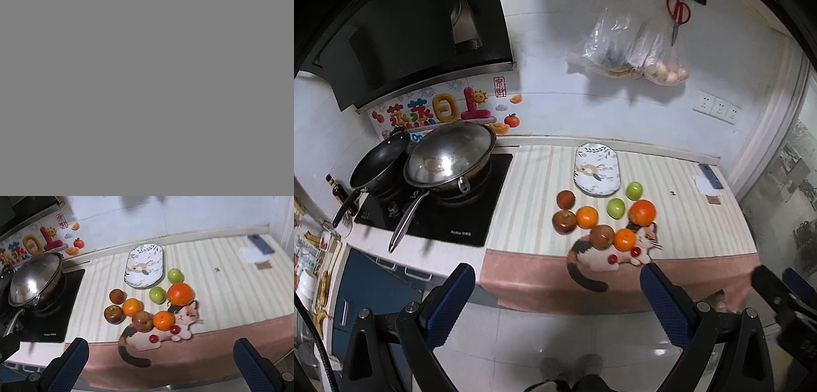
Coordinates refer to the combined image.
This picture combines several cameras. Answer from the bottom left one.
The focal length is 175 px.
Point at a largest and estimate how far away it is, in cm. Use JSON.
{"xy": [181, 294], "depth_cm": 55.4}
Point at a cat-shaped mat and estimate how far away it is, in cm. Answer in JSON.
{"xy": [159, 337], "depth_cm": 53.0}
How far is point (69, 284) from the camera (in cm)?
77.4
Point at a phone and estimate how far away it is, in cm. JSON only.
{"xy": [260, 244], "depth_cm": 72.8}
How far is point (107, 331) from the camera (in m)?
0.572
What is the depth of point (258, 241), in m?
0.741
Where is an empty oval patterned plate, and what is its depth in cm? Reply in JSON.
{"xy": [144, 265], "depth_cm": 75.6}
